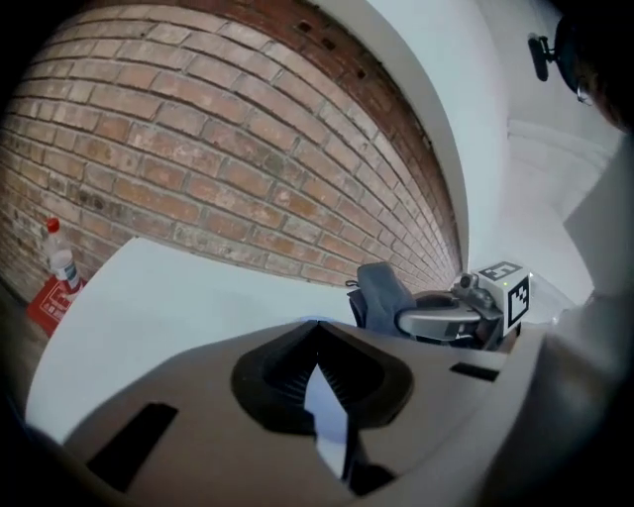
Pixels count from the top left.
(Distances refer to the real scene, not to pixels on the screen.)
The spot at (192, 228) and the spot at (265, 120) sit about 0.292 m from each other.
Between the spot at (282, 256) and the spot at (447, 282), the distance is 2.524 m.
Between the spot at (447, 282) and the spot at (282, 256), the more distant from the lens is the spot at (447, 282).
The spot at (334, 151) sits 0.342 m from the camera.
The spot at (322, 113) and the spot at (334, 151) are 0.099 m apart.
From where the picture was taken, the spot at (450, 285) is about 2.110 m away.
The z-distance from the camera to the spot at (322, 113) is 0.281 m.
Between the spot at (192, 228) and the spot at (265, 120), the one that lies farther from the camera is the spot at (192, 228).
